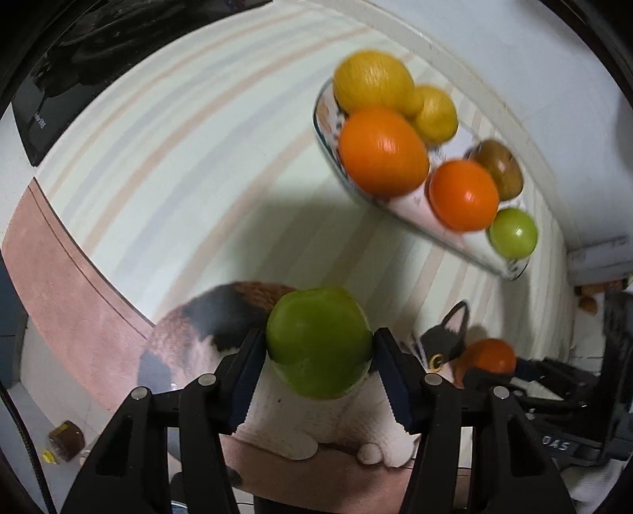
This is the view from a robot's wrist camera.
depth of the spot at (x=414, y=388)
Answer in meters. 0.068 m.
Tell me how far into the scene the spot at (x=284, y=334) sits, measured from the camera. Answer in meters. Maybe 0.100 m.
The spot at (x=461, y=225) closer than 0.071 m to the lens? No.
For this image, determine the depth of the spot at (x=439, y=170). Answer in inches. It's 6.3 in away.
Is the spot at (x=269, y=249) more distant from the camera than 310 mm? No.
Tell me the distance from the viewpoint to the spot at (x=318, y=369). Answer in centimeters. Roughly 9.5 cm.
